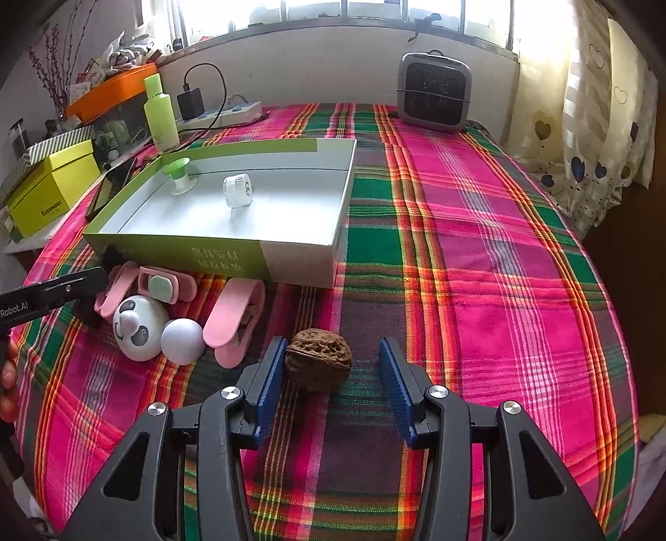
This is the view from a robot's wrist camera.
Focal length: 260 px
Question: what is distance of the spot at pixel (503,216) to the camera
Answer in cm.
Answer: 19.9 cm

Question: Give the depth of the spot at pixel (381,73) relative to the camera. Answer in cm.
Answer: 44.8 cm

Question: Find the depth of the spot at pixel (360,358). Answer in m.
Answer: 0.125 m

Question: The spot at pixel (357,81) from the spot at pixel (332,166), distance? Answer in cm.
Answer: 43.3 cm

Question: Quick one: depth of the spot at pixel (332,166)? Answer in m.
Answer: 0.236 m

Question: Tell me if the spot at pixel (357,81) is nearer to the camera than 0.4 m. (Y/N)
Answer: N

